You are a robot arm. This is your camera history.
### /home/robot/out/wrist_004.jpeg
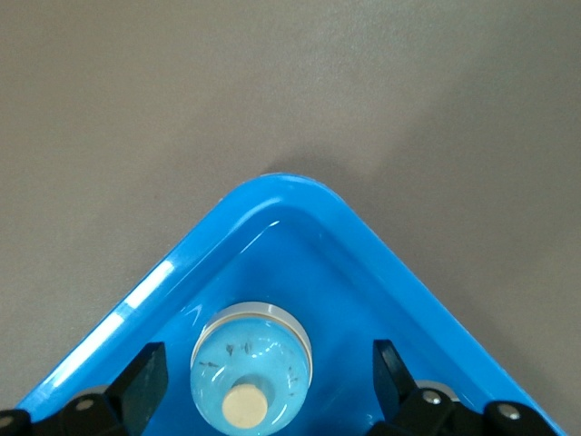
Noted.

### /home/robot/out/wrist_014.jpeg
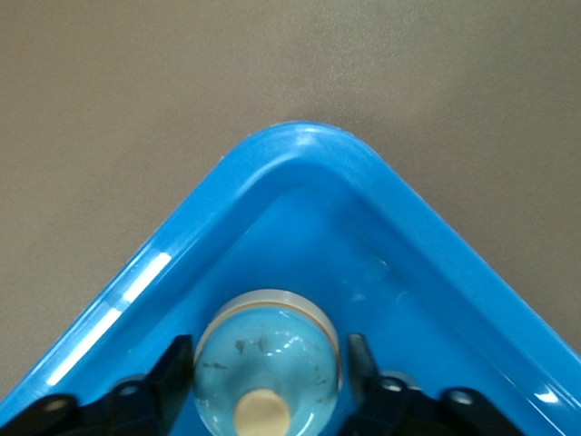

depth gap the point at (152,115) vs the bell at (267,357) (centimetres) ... 3
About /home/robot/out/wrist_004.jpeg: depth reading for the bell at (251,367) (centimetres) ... 16
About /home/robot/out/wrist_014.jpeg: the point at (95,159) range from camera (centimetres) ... 16
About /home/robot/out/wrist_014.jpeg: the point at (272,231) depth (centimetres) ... 16
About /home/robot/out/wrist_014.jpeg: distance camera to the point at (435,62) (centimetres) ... 15
